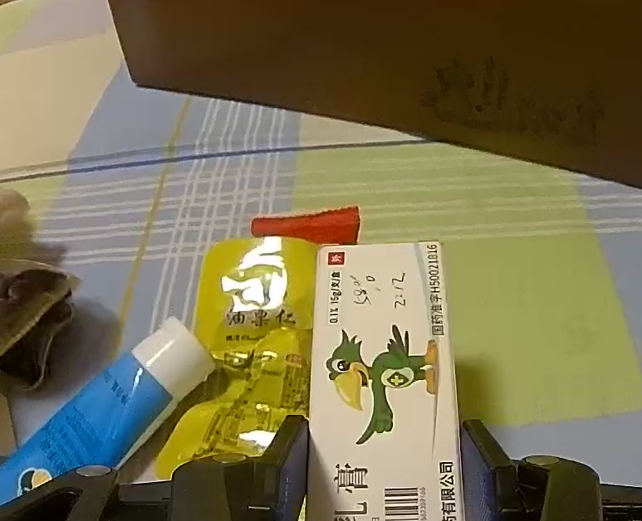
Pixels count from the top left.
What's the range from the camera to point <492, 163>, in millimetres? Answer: Maybe 318 mm.
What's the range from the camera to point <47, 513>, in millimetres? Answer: Maybe 80 mm.
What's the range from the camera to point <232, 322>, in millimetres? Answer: Maybe 234 mm.
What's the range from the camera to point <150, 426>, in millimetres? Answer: Maybe 221 mm.
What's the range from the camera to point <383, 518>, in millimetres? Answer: Maybe 117 mm.
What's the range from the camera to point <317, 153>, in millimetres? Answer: Maybe 337 mm.
